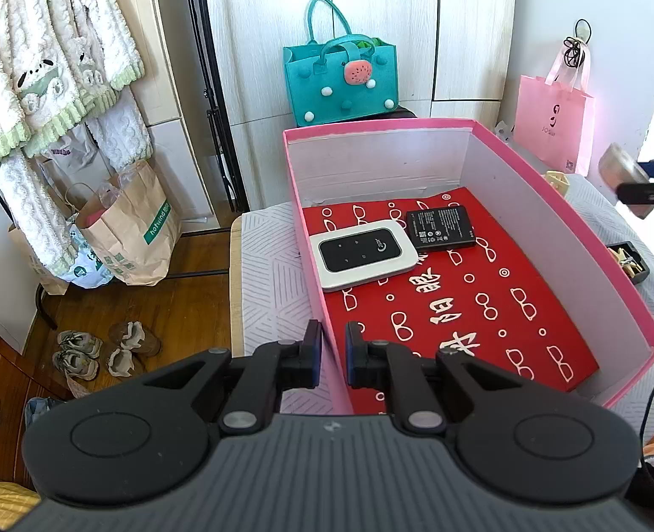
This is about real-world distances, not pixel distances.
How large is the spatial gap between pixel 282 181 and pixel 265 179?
6.4 cm

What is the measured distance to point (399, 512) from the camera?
3.8 cm

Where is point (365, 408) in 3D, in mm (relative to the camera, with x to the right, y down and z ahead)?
(23, 88, 180)

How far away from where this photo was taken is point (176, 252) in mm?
1251

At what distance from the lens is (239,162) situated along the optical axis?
3.340 feet

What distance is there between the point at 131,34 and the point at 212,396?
1.105 metres

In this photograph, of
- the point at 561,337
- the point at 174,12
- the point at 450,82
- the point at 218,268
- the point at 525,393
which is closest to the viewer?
the point at 525,393

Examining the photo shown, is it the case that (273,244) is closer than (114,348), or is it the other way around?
(273,244)

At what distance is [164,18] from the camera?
676 millimetres

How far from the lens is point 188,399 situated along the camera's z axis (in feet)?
0.207

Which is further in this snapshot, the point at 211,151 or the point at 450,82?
the point at 211,151

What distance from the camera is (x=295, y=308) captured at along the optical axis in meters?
0.262

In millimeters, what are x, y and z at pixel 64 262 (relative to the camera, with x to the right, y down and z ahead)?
(-674, -1, 600)

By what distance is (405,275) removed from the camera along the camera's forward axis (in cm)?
26.5

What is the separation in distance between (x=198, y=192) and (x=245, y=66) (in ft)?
1.858

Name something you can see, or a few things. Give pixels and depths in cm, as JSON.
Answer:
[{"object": "pink paper bag", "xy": [552, 119], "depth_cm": 73.2}, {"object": "black battery", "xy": [442, 227], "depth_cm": 28.8}, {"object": "teal felt bag", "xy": [341, 83], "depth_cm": 71.5}, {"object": "red patterned liner", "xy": [474, 311], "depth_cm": 23.8}, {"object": "white pocket router", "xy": [362, 253], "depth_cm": 27.0}, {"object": "pink box", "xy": [368, 130], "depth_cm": 28.2}]

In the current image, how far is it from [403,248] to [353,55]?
2.111 ft

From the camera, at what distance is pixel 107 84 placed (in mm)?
618
